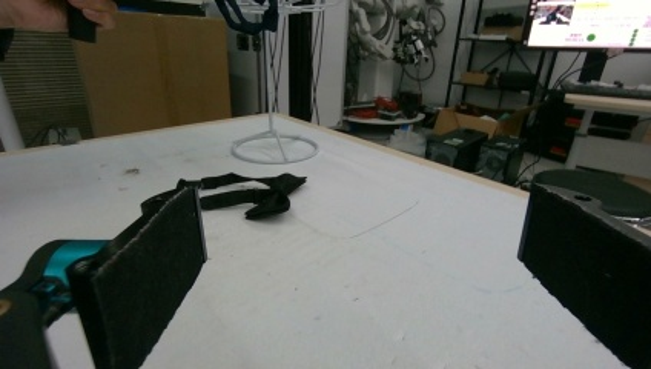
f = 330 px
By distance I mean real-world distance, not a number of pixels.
Judging from the image, how far is point (297,29) from point (137,160)? About 43.7 in, straight-line.
nearer the camera? point (456,74) or point (165,226) Point (165,226), I think.
Need depth of point (112,297) from the camera. Roughly 2.2 in.
Which is farther from the spot the photo was taken from, point (518,216) or point (301,106)? Point (301,106) is the farther one.
How far is point (297,29) from where the picture was taken? Roughly 54.8 in.
At what distance from the camera does point (137,160) appear? 18.7 in.
Can you estimate how far point (456,74) is from point (518,216)? Straight line: 122.6 in.
